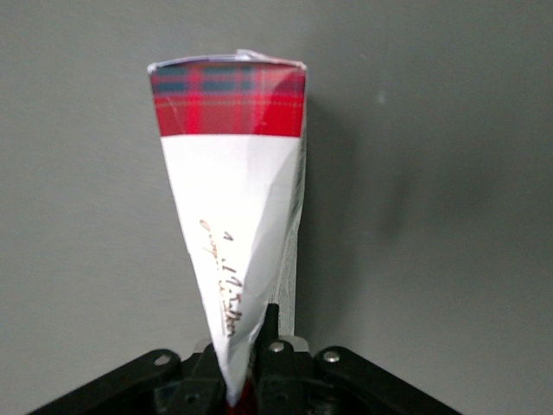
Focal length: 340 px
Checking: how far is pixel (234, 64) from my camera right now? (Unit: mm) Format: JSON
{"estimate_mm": 83}
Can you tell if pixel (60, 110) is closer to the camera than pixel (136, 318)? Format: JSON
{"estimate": true}
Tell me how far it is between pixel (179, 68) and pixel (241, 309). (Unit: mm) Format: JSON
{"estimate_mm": 68}
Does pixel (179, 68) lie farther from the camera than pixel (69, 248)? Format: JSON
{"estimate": false}
